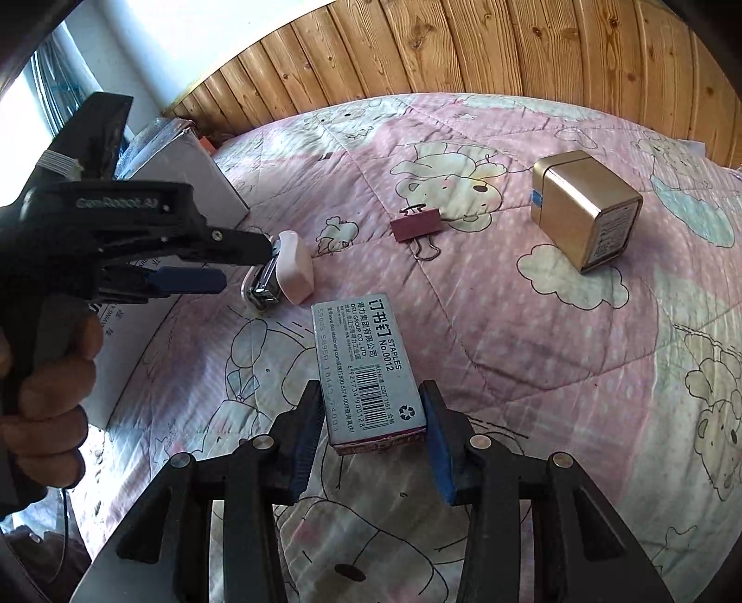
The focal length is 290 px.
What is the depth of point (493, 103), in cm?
26.6
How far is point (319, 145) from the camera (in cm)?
32.0
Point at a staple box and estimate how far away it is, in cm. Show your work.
Pixel: (369, 367)
Opposite edges: (320, 381), (410, 365)
Apparent span = √((410 − 320)² + (381 − 365)²) = 91 px
Physical span ≈ 3.7 cm
Depth = focal length × physical span / apparent span = 290 × 3.7 / 91 = 11.8 cm
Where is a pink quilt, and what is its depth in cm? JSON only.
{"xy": [534, 325], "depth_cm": 12.1}
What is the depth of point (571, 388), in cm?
9.9
